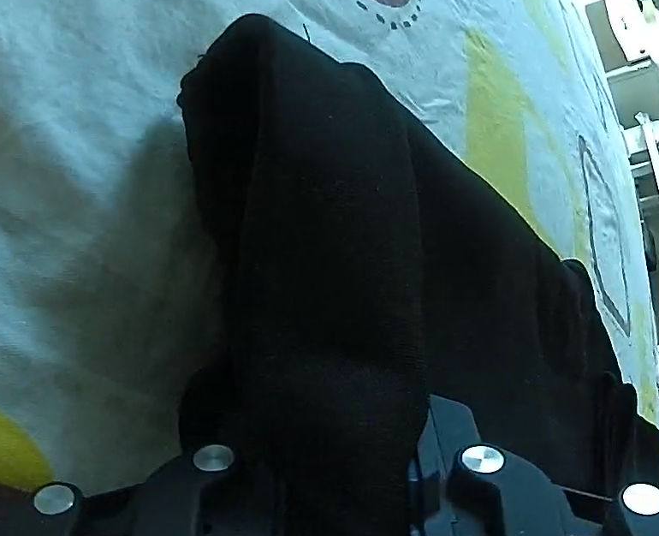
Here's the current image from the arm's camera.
nearest to cam (the spot at [587, 38]|the spot at [53, 175]): spot at [53, 175]
nearest to cam (the spot at [390, 494]|the spot at [460, 86]): spot at [390, 494]
Distance (the spot at [74, 92], the spot at [53, 175]) (cm): 1.8
the spot at [74, 92] camera depth (cm): 9.1
the spot at [335, 298] depth value (cm): 9.1
measured depth of the spot at [294, 211] (cm): 9.1
est. distance the spot at [294, 211] to the spot at [460, 86] (cm): 20.5
